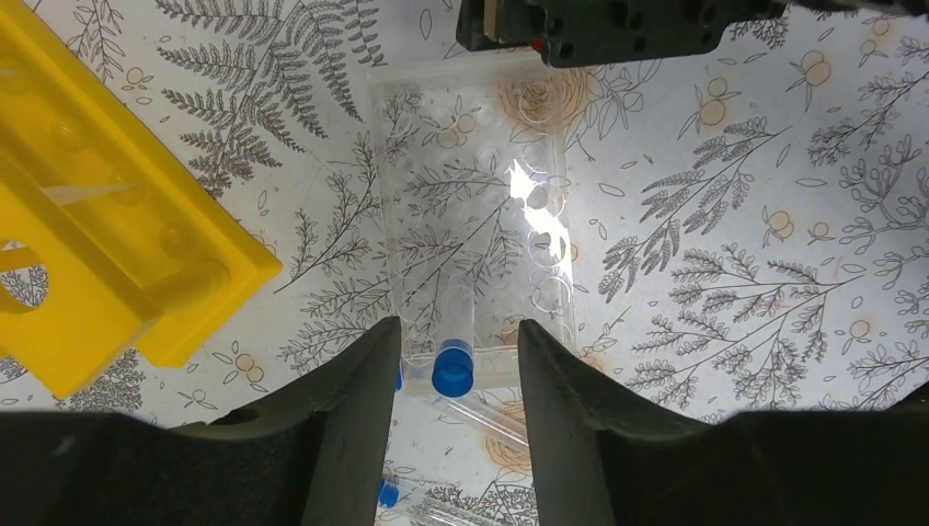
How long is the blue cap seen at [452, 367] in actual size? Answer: around 1.8 cm
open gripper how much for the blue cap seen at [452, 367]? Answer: 1.2 cm or so.
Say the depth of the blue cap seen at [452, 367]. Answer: The blue cap seen at [452, 367] sits about 14.3 cm away.
